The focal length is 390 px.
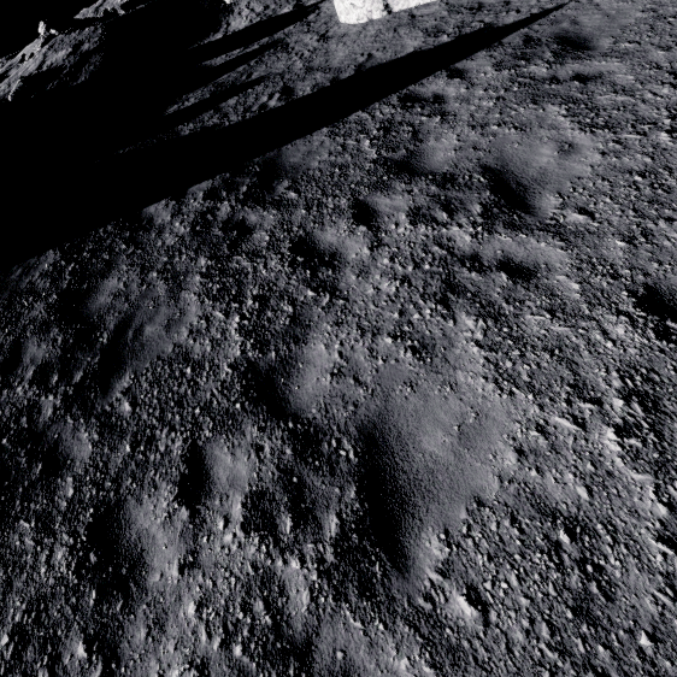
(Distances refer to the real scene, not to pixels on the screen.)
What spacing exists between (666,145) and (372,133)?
4.23 meters

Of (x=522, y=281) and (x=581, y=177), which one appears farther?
(x=581, y=177)

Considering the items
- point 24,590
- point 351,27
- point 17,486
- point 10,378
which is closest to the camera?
point 24,590

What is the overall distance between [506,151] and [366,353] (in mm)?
3754

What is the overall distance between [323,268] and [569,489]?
11.8 feet

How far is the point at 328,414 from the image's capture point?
3984mm

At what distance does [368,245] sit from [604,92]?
166 inches

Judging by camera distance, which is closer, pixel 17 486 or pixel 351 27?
pixel 17 486

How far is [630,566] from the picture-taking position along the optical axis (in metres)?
2.73

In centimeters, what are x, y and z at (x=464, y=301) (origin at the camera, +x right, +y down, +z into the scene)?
(138, -42, 428)

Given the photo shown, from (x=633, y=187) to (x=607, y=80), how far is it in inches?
101

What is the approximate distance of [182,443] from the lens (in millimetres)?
4271

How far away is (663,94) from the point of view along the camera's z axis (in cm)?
523

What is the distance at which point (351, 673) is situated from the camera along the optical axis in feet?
9.26

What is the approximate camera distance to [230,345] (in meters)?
4.89

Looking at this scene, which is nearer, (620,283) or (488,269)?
(620,283)

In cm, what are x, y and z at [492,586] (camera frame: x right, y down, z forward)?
(109, 176, 287)

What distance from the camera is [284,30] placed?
507 inches

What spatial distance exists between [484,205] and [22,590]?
6655 mm

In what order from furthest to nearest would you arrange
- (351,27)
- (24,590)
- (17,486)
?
(351,27) > (17,486) > (24,590)

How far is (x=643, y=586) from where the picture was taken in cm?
266

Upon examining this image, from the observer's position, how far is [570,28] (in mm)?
6977

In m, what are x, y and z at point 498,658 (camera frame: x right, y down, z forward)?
(1.04, 2.08, 2.66)
